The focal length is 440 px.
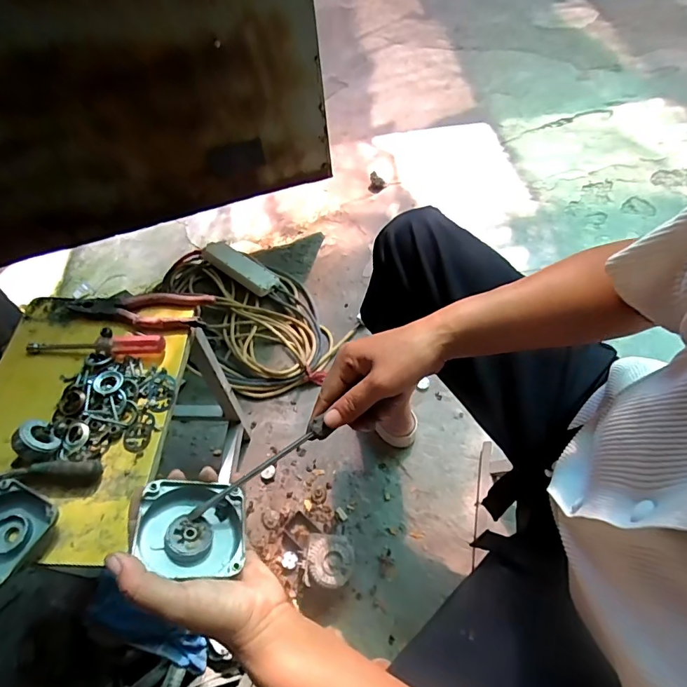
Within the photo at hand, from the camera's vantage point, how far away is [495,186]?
134.7 cm

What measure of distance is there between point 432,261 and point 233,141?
688 millimetres

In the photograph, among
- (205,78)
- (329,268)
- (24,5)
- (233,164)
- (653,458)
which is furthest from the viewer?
(329,268)

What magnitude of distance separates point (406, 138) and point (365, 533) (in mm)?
1335

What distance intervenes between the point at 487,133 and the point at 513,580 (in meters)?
1.481

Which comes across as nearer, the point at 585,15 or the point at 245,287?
the point at 245,287

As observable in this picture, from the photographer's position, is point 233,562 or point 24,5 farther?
point 24,5

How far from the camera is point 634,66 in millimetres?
1727

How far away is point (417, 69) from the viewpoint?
1772mm

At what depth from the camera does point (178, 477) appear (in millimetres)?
377

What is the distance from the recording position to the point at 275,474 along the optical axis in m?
0.903

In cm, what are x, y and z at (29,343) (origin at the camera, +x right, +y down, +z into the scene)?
(-40.6, 0.0, 56.7)

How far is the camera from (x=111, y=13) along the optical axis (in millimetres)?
762

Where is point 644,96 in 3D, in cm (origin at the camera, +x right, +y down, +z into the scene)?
(110.3, -90.5, 160.4)

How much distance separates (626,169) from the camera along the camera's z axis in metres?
1.351

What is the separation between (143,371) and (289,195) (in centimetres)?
99.8

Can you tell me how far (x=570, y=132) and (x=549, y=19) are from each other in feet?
2.539

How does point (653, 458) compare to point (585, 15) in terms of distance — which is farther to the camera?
point (585, 15)

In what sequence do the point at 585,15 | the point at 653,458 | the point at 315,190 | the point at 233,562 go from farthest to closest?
the point at 585,15
the point at 315,190
the point at 233,562
the point at 653,458

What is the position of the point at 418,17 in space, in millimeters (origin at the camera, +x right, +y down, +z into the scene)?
(334, -1457, 1959)

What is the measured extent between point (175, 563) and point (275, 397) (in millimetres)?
676

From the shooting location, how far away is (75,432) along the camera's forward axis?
494mm

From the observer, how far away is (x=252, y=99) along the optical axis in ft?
3.075
